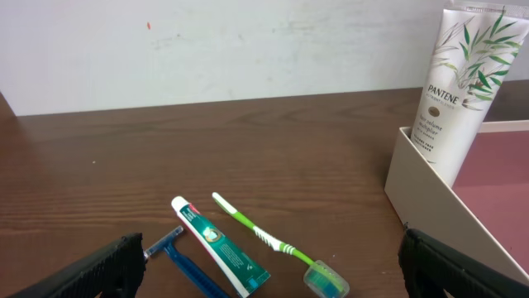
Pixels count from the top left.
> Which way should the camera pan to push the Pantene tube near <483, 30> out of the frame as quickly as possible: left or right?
left
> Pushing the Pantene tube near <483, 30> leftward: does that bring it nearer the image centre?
yes
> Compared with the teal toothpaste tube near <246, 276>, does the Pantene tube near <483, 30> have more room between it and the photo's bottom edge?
yes
